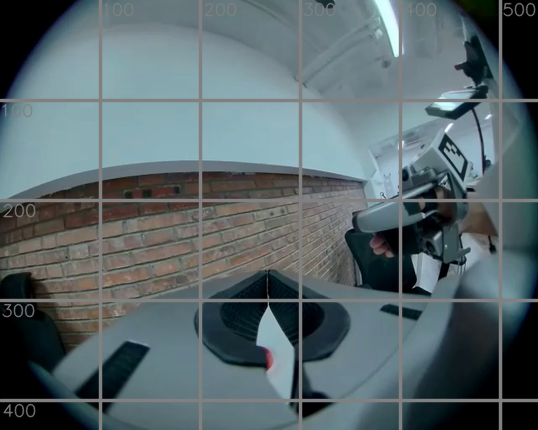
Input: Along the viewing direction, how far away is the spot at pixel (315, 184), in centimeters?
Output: 103.3 cm
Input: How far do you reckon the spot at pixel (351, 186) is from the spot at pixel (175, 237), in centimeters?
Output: 214.1 cm
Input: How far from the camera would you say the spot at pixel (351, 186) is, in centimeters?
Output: 171.6 cm
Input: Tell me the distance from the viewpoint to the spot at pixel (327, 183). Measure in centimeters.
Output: 120.2 cm
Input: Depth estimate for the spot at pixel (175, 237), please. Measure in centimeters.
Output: 40.4 cm
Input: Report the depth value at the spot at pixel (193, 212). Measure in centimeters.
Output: 45.9 cm
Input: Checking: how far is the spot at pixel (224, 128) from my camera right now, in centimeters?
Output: 44.4 cm
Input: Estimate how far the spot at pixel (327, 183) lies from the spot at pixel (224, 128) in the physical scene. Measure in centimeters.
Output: 109.7 cm
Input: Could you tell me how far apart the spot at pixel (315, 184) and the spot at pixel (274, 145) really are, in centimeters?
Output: 58.2 cm
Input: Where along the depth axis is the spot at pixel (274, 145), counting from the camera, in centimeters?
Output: 60.1 cm
